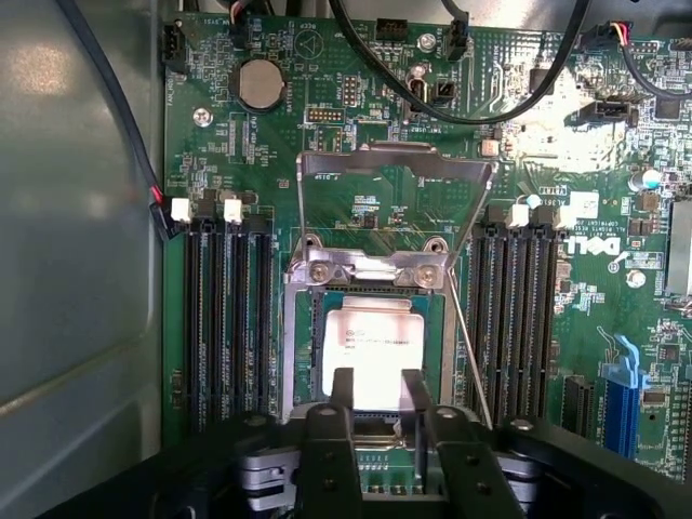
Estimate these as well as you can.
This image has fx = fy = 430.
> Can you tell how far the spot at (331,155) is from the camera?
About 12.6 cm from the camera.
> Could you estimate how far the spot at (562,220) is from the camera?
That's 17.2 cm.
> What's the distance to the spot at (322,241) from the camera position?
The spot at (322,241) sits about 18.8 cm away.
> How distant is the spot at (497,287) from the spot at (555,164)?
Straight line: 6.0 cm.
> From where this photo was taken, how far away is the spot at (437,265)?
Somewhere near 18.1 cm.
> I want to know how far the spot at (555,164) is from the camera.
It's roughly 18.9 cm from the lens.
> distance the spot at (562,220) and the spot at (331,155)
It comes to 10.4 cm.
